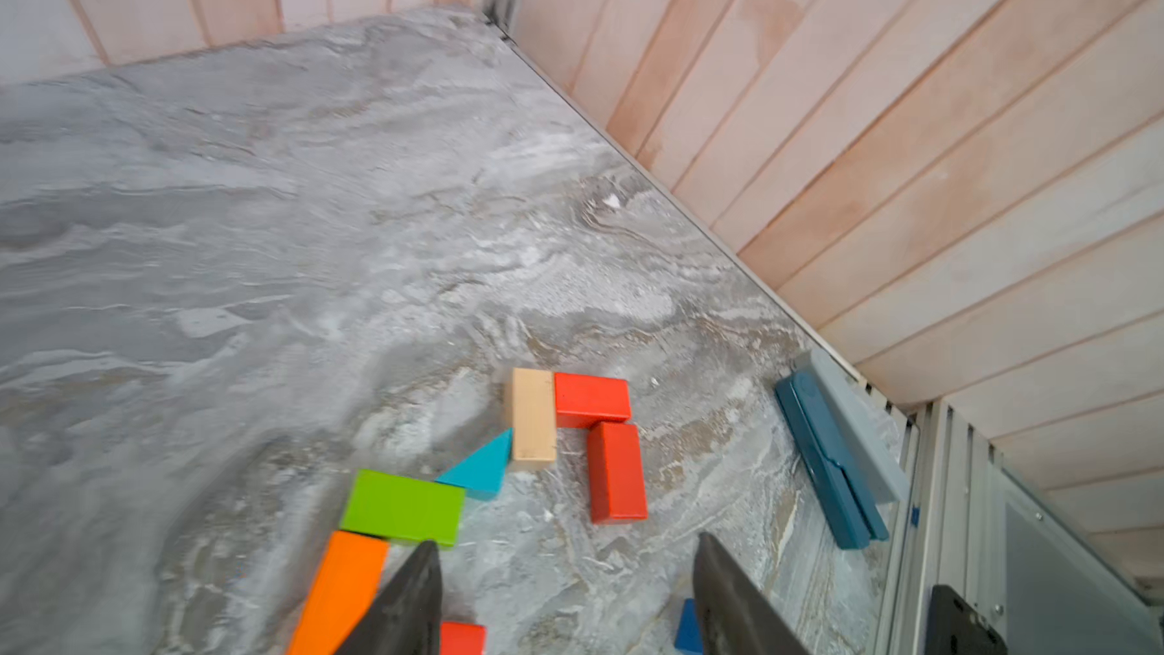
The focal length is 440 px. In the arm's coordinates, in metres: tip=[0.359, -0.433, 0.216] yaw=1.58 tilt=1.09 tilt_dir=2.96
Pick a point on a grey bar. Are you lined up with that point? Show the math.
Grey bar: at (857, 435)
Spot straight below the gripper: (448, 593)
Gap right in the picture ≈ 0.347 m
Gap up in the picture ≈ 0.120 m
Picture right, in the arm's axes = (cos(yaw), sin(yaw)) = (cos(1.58), sin(1.58)) = (-0.009, 1.000)
Picture up, in the arm's axes = (-sin(yaw), cos(yaw)) = (-1.000, -0.009)
Move = gap right * picture right + gap up * picture up = 0.347 * (-0.009, 1.000) + 0.120 * (-1.000, -0.009) = (-0.123, 0.346) m
Goal = tip + move = (0.359, -0.433) + (-0.123, 0.346) = (0.236, -0.087) m
Distance to move = sqrt((-0.123)^2 + 0.346^2) = 0.367 m
Lined up (within 0.02 m)? 0.367 >= 0.02, so no
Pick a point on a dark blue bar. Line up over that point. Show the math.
Dark blue bar: at (823, 467)
Spot straight below the gripper: (448, 593)
Gap right in the picture ≈ 0.302 m
Gap up in the picture ≈ 0.090 m
Picture right, in the arm's axes = (cos(yaw), sin(yaw)) = (cos(1.58), sin(1.58)) = (-0.009, 1.000)
Picture up, in the arm's axes = (-sin(yaw), cos(yaw)) = (-1.000, -0.009)
Move = gap right * picture right + gap up * picture up = 0.302 * (-0.009, 1.000) + 0.090 * (-1.000, -0.009) = (-0.093, 0.301) m
Goal = tip + move = (0.359, -0.433) + (-0.093, 0.301) = (0.266, -0.132) m
Distance to move = sqrt((-0.093)^2 + 0.301^2) = 0.315 m
Lined up before the move (within 0.02 m)? 0.315 >= 0.02, so no
